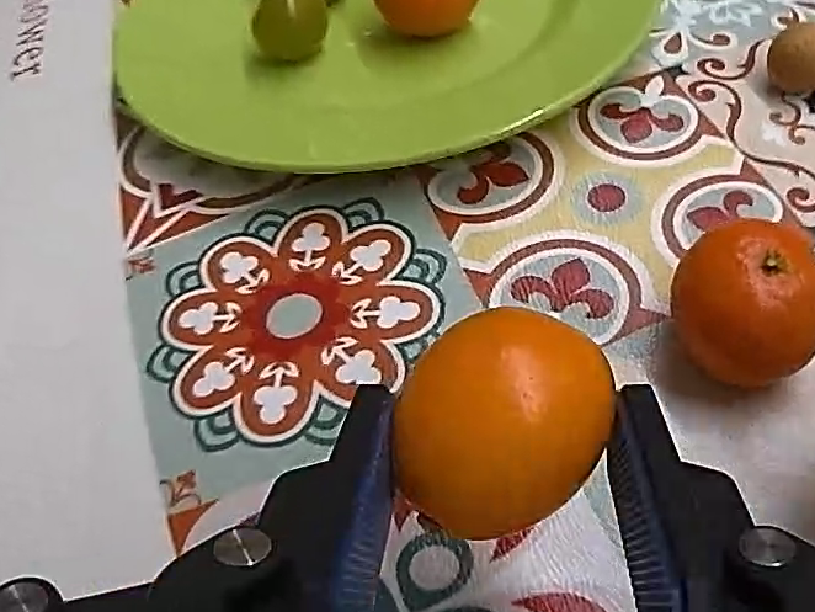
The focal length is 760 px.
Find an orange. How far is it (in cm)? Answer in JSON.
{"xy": [506, 437], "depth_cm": 10.3}
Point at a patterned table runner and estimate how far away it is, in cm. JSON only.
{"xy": [291, 314], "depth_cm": 20.8}
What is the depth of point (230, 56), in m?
0.279
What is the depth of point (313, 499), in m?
0.090
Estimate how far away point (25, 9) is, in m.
0.341
